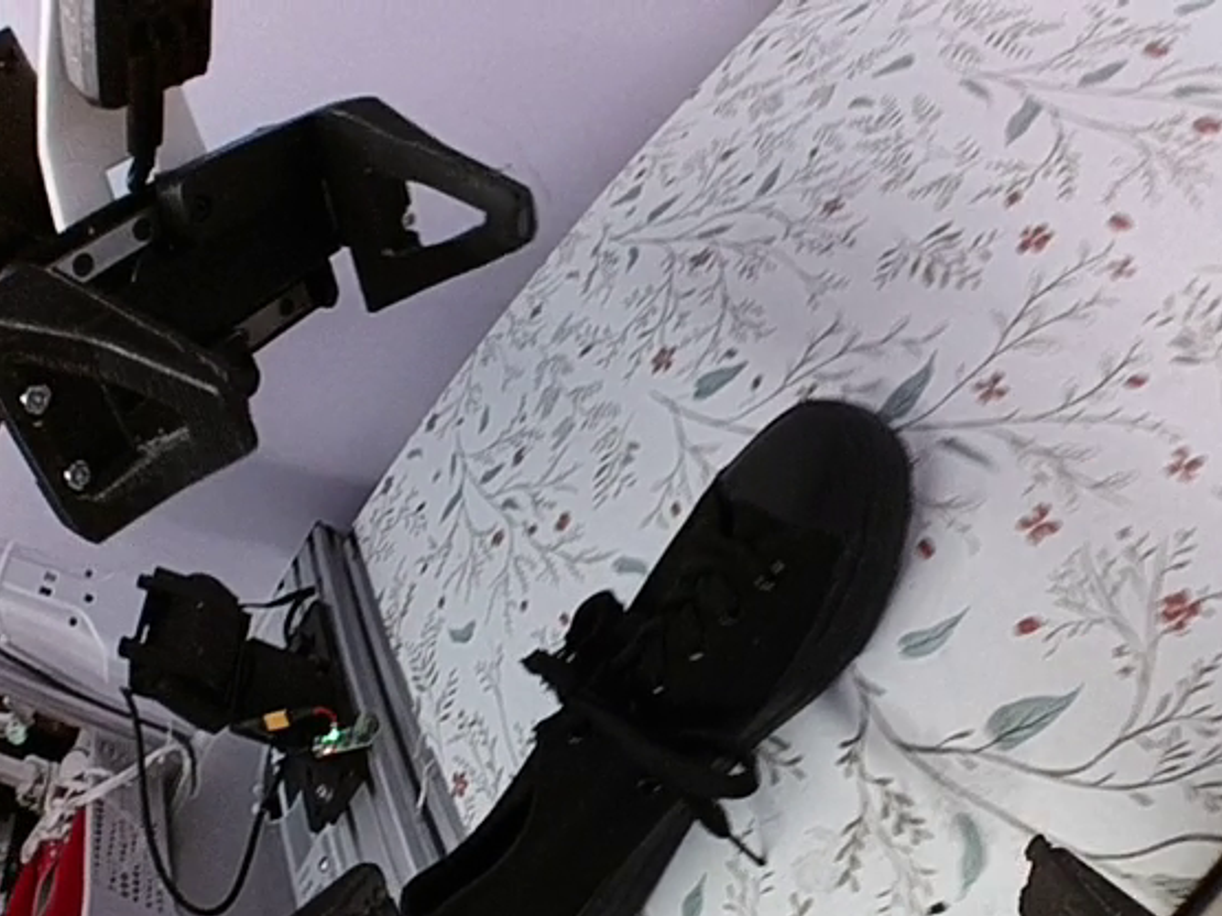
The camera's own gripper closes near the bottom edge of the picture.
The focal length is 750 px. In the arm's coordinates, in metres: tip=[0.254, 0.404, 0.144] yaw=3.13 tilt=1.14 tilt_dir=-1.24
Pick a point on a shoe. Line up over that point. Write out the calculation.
Shoe: pixel (769, 593)
Spot straight below the gripper: (997, 913)
Gap right in the image ≈ -0.044 m
Gap up in the image ≈ 0.105 m
Image right, in the arm's axes = (cos(yaw), sin(yaw)) = (cos(3.13), sin(3.13)) = (-1.000, 0.012)
Image up, in the arm's axes = (-sin(yaw), cos(yaw)) = (-0.012, -1.000)
Move = gap right × image right + gap up × image up = -0.044 × (-1.000, 0.012) + 0.105 × (-0.012, -1.000) = (0.043, -0.106) m
Goal = tip + move = (0.254, 0.404) + (0.043, -0.106) = (0.297, 0.298) m
Distance to move = √(0.043² + (-0.106)²) = 0.114 m
Lined up to begin with (within 0.02 m)? 0.114 ≥ 0.02, so no
